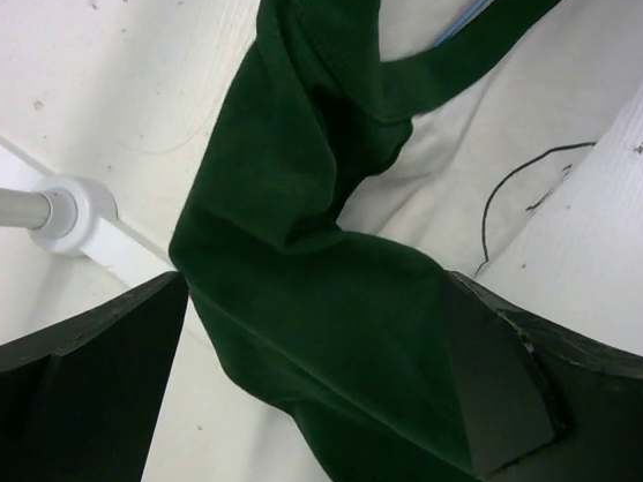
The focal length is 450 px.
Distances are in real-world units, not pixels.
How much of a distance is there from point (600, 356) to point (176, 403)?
30.7 centimetres

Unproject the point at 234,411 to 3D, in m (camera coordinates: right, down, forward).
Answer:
(-0.060, 0.119, 0.316)

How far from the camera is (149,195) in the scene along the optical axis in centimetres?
33.0

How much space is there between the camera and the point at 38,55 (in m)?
0.349

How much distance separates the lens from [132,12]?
0.332 m

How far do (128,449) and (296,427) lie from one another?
21.2 cm

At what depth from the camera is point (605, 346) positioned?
0.279 ft

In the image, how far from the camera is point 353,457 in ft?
0.913

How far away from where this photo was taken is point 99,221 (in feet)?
1.032

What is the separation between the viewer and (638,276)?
263 mm

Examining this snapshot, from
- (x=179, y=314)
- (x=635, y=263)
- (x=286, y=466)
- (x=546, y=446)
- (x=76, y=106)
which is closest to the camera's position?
(x=546, y=446)

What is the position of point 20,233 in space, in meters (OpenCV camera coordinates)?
(-0.237, -0.006, 0.353)

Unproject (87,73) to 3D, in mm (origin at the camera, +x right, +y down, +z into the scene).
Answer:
(-178, -128, 340)

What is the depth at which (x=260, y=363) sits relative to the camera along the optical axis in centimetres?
26.5

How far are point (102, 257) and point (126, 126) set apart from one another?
0.325 feet

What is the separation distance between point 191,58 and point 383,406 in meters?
0.267

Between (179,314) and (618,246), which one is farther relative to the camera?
(618,246)

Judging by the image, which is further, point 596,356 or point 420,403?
point 420,403

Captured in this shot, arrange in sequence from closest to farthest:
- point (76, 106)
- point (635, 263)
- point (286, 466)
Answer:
point (635, 263) < point (286, 466) < point (76, 106)

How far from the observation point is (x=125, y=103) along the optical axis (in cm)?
33.3

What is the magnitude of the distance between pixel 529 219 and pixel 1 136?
395mm

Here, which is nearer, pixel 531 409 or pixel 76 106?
pixel 531 409
